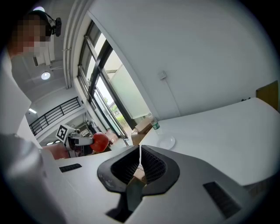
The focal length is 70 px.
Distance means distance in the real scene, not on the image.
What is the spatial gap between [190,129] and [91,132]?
396.8 centimetres

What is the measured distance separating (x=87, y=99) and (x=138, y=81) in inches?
144.00

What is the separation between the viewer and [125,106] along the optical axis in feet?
5.542

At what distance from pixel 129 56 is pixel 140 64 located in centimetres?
21.7

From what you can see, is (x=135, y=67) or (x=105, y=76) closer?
(x=135, y=67)

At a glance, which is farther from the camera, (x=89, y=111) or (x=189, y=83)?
(x=89, y=111)

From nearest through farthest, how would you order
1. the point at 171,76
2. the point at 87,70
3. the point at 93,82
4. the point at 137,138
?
1. the point at 171,76
2. the point at 137,138
3. the point at 93,82
4. the point at 87,70

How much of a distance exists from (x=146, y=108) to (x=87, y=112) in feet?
11.910

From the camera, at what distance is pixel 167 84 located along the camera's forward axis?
0.670 metres

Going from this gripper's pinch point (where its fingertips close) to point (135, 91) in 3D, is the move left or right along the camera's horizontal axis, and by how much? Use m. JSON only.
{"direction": "left", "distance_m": 0.098}

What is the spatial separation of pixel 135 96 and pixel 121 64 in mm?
717

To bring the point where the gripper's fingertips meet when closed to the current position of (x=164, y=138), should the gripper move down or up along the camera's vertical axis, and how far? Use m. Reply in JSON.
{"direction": "down", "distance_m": 0.158}

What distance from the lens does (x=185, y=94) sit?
0.608 m

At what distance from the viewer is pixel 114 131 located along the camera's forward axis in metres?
2.779

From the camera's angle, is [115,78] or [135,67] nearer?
[135,67]

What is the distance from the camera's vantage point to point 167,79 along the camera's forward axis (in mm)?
641

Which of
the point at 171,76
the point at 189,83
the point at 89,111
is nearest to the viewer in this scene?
the point at 189,83

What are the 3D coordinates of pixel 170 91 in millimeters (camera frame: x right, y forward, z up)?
(330, 683, 236)

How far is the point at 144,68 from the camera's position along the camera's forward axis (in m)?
0.717

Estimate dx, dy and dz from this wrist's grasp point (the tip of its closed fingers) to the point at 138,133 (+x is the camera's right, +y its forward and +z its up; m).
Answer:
(-0.031, 0.835, -0.263)

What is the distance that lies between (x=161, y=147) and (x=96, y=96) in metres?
2.828

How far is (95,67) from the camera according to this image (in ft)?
4.798

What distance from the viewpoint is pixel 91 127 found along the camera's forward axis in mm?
2863

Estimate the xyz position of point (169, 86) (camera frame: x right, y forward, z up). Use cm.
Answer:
(31.6, 66.8, 28.1)

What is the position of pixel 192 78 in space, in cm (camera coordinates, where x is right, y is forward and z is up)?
(50.1, 50.0, 33.1)

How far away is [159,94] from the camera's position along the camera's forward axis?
30.19 inches

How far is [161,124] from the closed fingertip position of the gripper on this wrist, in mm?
696
